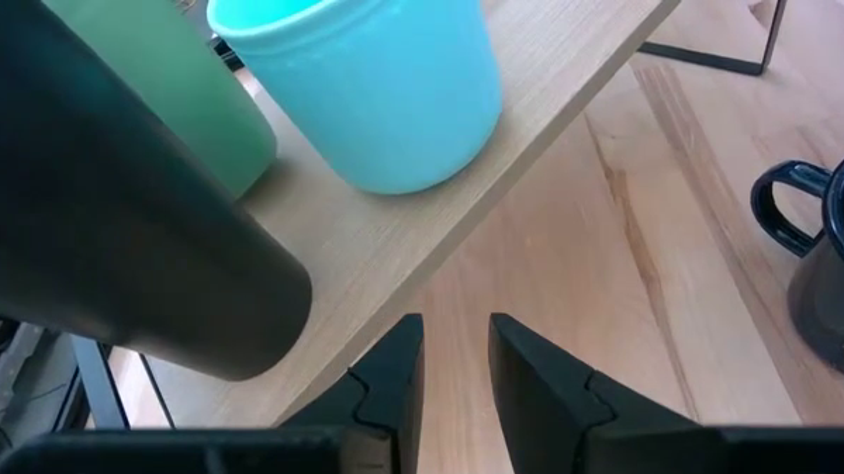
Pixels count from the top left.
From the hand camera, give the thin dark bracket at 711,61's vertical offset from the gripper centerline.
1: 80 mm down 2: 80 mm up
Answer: 2: 80 mm up
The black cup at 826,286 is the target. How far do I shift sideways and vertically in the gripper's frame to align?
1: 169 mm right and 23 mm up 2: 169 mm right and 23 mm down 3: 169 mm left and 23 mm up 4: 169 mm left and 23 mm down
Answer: 2: 169 mm right and 23 mm down
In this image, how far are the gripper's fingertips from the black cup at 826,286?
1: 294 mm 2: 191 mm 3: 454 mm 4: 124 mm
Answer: 2: 191 mm
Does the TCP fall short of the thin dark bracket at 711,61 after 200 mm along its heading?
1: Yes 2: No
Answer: 1: Yes
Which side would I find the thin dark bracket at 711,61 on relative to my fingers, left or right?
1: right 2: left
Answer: 1: right
